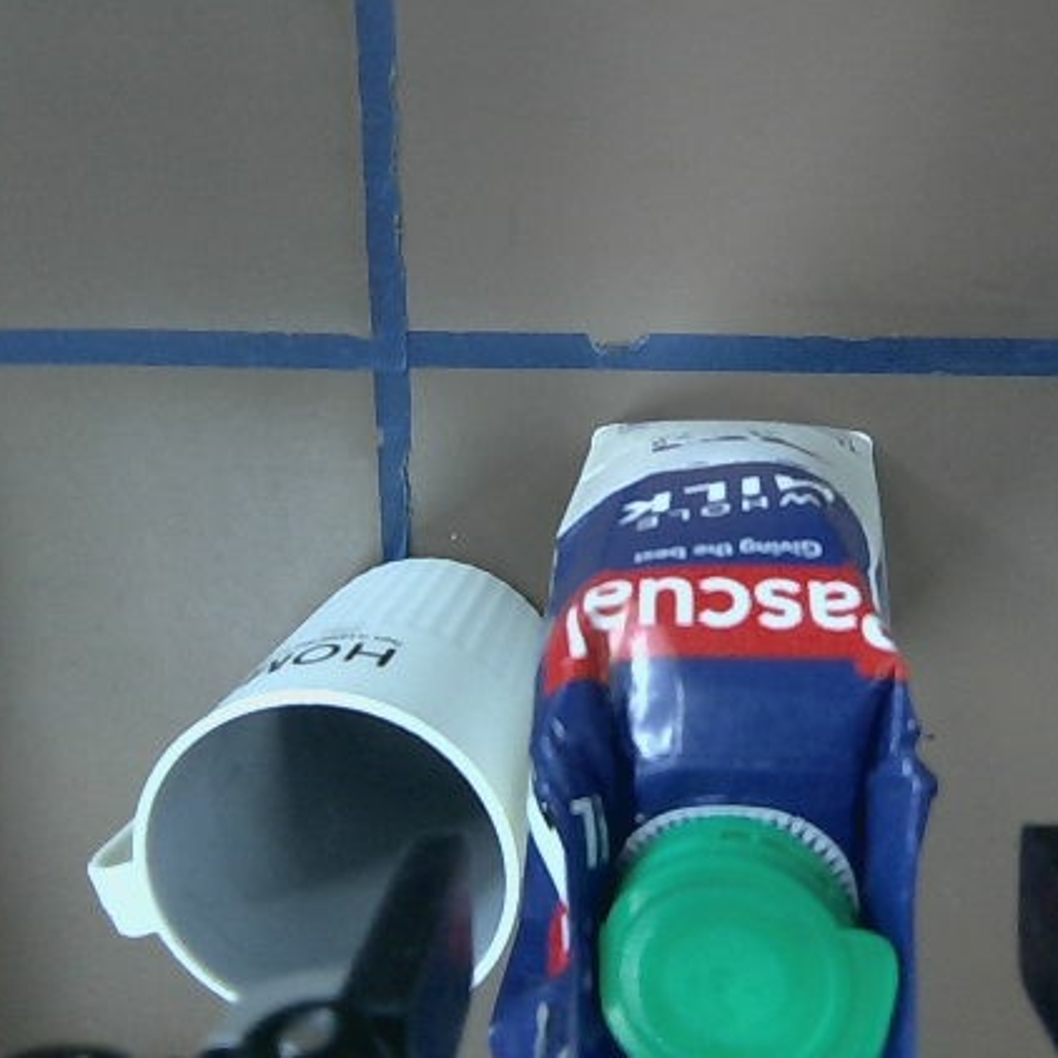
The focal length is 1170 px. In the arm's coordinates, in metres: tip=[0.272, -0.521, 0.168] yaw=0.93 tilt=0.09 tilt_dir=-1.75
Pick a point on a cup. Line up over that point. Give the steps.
Cup: pixel (384, 745)
Where the gripper would land: (740, 876)
Gap right in the image ≈ -0.105 m
Gap up in the image ≈ -0.050 m (measured in the arm's xy plane; from this camera angle, the point appears above the landing spot)
Image right, in the arm's axes = (cos(yaw), sin(yaw)) = (cos(0.93), sin(0.93)) = (0.598, 0.802)
Image up, in the arm's axes = (-sin(yaw), cos(yaw)) = (-0.802, 0.598)
Move = gap right × image right + gap up × image up = -0.105 × (0.598, 0.802) + (-0.050) × (-0.802, 0.598) = (-0.023, -0.114) m
Target = tip + move = (0.272, -0.521) + (-0.023, -0.114) = (0.249, -0.635) m
Length of the move = √((-0.023)² + (-0.114)²) = 0.116 m
Lined up before moving (within 0.02 m)? 0.116 ≥ 0.02, so no
